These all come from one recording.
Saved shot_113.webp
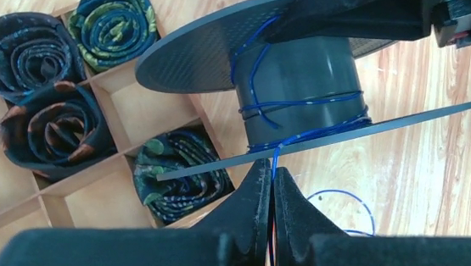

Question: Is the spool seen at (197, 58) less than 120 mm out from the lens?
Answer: Nope

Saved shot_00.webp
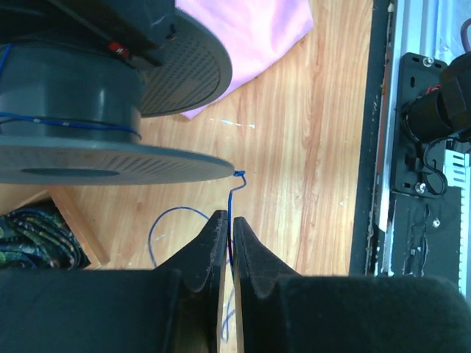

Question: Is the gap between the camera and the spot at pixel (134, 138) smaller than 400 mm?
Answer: Yep

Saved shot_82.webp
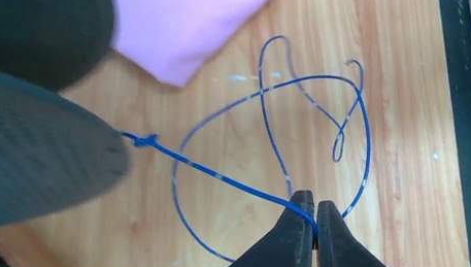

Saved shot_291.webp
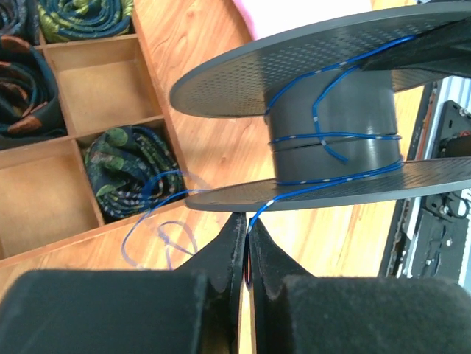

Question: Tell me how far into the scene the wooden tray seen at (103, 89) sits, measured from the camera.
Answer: 341 mm

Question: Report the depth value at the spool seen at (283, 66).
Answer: 146 mm

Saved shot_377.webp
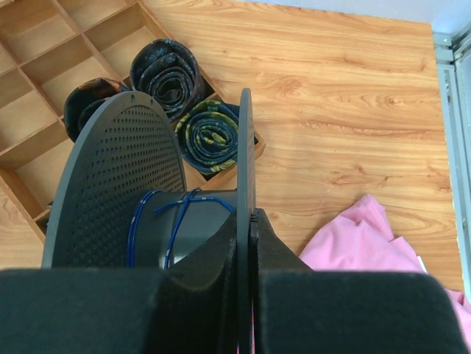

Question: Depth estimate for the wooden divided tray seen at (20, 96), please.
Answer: 432 mm

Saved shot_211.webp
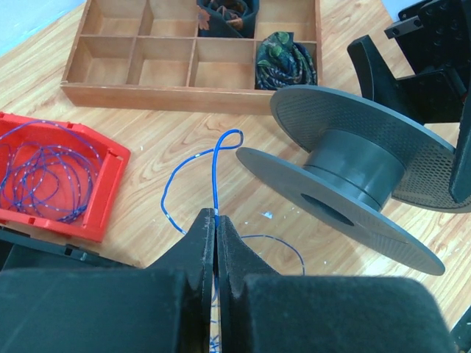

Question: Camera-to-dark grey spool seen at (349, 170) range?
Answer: 232 mm

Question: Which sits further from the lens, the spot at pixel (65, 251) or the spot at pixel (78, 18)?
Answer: The spot at pixel (78, 18)

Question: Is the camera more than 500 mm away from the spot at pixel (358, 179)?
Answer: Nope

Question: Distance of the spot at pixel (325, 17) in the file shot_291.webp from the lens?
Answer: 429 mm

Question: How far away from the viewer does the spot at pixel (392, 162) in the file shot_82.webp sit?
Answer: 346 mm

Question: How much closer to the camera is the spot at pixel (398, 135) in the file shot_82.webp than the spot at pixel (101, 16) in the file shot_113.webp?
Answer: 57 mm

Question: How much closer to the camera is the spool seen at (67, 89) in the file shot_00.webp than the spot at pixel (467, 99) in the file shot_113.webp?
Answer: 250 mm

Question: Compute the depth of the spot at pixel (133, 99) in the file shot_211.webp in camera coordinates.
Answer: 430 mm

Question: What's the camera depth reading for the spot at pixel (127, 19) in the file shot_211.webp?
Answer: 510 mm

